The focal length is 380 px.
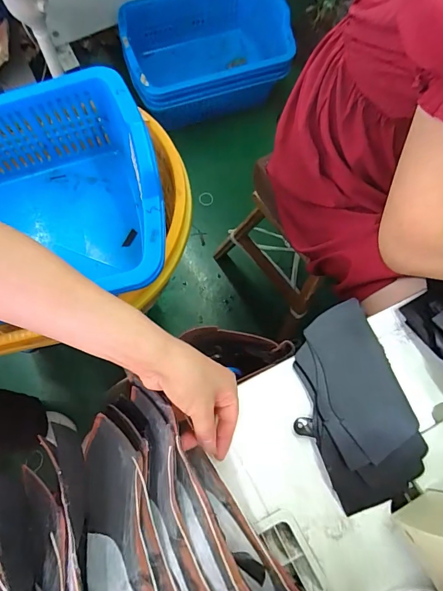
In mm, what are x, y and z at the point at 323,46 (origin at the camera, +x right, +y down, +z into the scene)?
(144, -366, 570)

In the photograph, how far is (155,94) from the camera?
1.184 meters

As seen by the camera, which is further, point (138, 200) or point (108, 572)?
point (138, 200)

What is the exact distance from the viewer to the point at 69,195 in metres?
0.770

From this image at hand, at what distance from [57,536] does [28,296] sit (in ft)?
0.665

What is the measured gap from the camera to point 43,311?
0.968 ft

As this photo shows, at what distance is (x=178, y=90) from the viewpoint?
3.884ft

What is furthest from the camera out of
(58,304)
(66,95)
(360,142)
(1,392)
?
(1,392)

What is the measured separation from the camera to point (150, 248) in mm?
557

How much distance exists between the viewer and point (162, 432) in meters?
0.352

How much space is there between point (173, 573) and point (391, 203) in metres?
0.405

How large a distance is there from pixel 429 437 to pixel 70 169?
2.488ft

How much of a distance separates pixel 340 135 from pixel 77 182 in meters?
0.513

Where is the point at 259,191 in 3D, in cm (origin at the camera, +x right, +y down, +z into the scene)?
(7.4, -22.2, 81.0)

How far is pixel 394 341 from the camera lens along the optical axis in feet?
1.495

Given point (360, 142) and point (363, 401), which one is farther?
point (360, 142)

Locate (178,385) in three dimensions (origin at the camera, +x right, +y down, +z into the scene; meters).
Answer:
(-0.039, 0.075, 0.316)

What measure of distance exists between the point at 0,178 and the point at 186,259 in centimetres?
62.7

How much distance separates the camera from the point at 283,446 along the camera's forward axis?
414 millimetres

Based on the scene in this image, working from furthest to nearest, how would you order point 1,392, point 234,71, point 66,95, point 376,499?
point 234,71, point 1,392, point 66,95, point 376,499

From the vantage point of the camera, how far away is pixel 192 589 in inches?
12.20

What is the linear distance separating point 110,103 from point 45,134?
163 millimetres

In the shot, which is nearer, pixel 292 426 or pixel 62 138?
pixel 292 426
